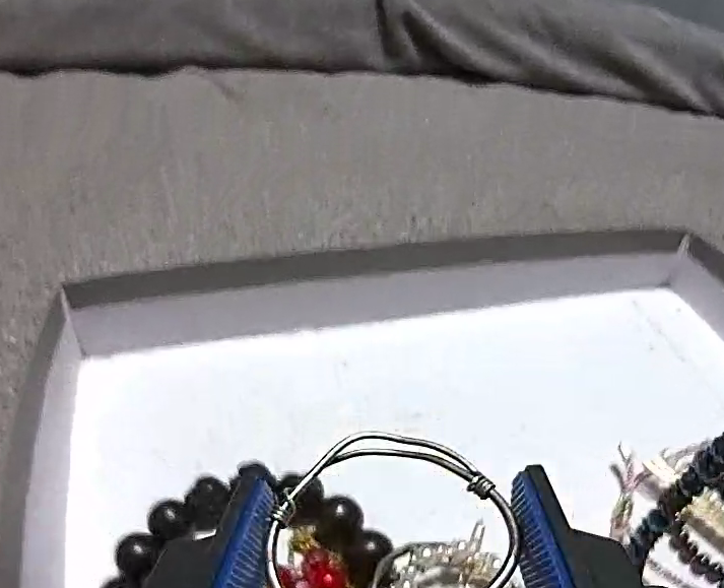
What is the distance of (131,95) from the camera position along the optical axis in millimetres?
512

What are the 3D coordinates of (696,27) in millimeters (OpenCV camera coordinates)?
(413, -344, 658)

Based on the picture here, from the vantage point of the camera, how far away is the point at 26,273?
281 mm

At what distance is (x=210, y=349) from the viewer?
9.47 inches

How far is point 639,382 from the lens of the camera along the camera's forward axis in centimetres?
23.9

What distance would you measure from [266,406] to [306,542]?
63 millimetres

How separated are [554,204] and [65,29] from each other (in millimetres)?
519

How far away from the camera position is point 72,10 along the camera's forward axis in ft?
1.848

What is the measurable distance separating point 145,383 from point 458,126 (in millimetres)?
351

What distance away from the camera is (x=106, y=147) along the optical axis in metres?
0.413

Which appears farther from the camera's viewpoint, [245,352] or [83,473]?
[245,352]

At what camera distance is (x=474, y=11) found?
59.9cm

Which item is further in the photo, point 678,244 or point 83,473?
point 678,244

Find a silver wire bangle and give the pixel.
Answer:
[396, 548]

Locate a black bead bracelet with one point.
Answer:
(193, 518)

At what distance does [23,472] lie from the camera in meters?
0.153

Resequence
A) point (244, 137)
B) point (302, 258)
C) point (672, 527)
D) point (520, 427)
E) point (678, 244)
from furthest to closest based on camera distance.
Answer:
point (244, 137) > point (678, 244) > point (302, 258) > point (520, 427) > point (672, 527)

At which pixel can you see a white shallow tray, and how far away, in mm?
(396, 355), 245 mm

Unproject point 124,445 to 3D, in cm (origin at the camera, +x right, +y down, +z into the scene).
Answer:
(-8.1, 5.0, 19.8)

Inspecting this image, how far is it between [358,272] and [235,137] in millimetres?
235
